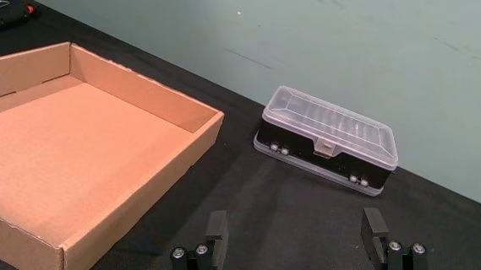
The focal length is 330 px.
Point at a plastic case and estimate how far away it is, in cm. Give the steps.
Position in the image: (314, 135)
Opposite edges: (263, 114), (395, 167)
Span in pixels = sqrt((395 - 263)**2 + (167 - 114)**2) = 142 px
Physical span ~ 15.1 cm
Distance = focal length * physical span / span in pixels = 330 * 15.1 / 142 = 35.1 cm
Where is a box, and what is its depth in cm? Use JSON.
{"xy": [98, 139], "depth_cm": 31.0}
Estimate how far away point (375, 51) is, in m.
0.655
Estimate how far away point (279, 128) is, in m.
0.359
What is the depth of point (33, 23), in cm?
47.0
